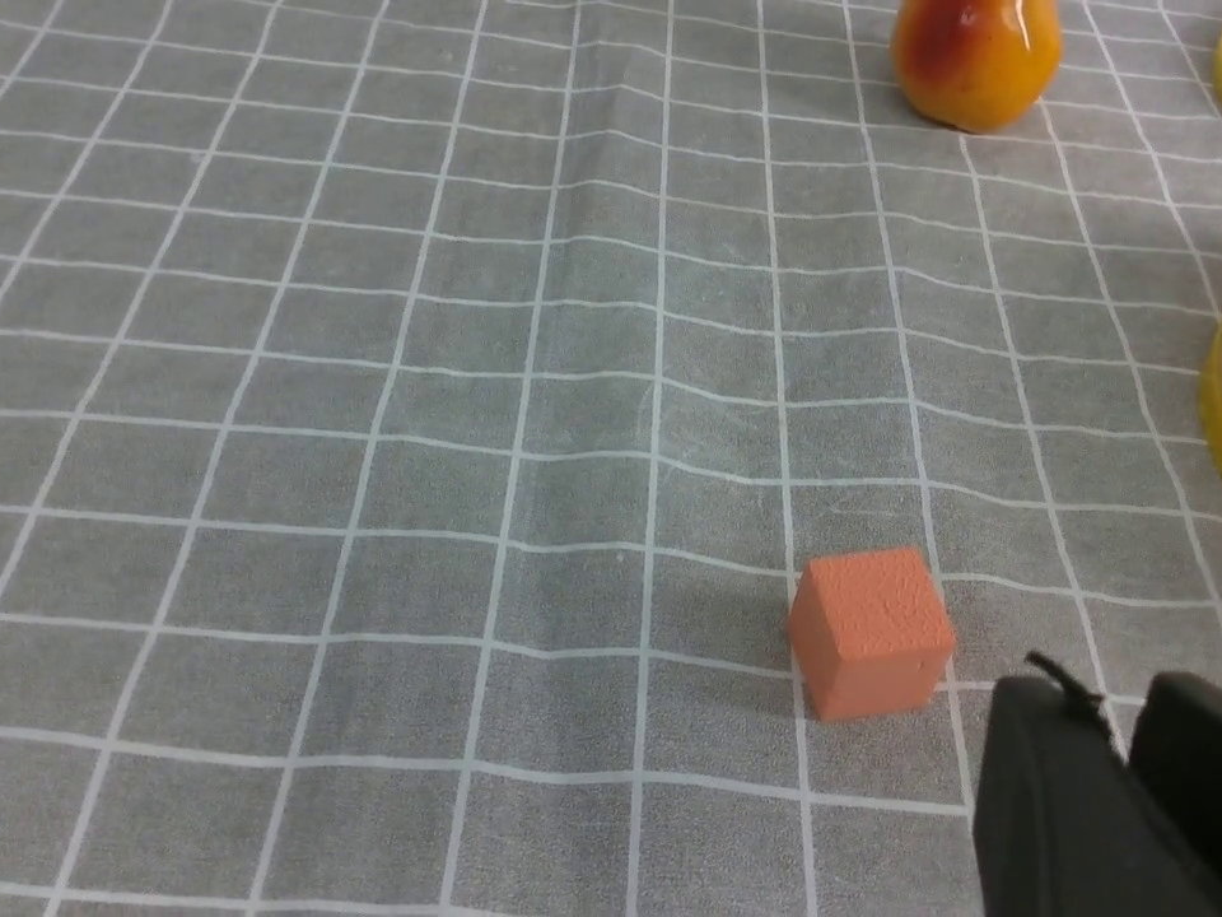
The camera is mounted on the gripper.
In reality, the orange cube at (870, 625) is 4.8 centimeters wide.
The depth of the orange cube at (870, 625) is 32.5 centimeters.
